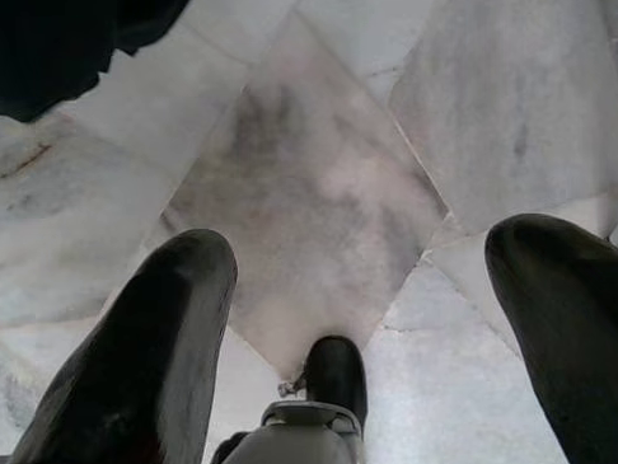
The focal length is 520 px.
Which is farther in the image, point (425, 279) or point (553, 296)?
point (425, 279)

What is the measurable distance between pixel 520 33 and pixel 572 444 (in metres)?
0.678

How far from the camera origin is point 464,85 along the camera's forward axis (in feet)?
2.137

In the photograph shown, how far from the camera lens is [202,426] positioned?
79mm

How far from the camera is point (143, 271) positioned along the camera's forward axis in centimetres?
7.8

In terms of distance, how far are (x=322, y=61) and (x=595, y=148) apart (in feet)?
1.143

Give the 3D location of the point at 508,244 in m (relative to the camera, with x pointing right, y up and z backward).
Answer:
(0.037, -0.002, -0.097)

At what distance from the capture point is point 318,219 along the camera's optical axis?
0.645 meters

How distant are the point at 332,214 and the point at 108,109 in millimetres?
335

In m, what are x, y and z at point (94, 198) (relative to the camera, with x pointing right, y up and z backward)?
(-0.286, 0.044, -0.670)

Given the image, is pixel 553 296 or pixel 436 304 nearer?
pixel 553 296

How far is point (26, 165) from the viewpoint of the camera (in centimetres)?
68.4

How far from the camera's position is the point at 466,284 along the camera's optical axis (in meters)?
0.624

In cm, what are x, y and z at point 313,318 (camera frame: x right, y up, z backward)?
(0.5, -10.6, -63.2)

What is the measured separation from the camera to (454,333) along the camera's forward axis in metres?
0.618

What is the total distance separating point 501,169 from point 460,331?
0.201 metres

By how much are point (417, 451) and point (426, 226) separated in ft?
0.872

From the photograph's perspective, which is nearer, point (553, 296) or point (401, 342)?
point (553, 296)

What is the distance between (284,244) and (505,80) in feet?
1.118

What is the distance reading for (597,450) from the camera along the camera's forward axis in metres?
0.073

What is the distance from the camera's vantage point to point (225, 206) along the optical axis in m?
0.655
